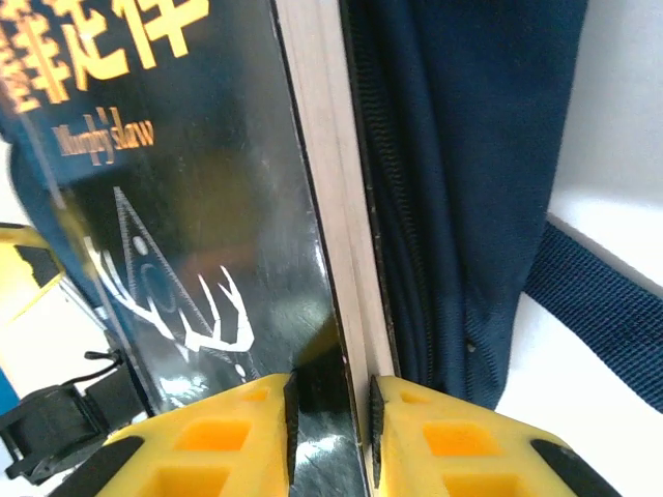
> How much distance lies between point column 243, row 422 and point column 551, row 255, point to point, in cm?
9.3 centimetres
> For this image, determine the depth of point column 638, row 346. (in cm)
10.5 centimetres
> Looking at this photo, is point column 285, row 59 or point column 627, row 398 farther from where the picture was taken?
point column 627, row 398
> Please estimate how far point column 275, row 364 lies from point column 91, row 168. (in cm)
9.9 centimetres
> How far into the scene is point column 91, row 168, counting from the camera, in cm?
14.4 centimetres
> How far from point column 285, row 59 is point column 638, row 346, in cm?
11.2 centimetres
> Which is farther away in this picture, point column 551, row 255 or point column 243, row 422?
point column 551, row 255
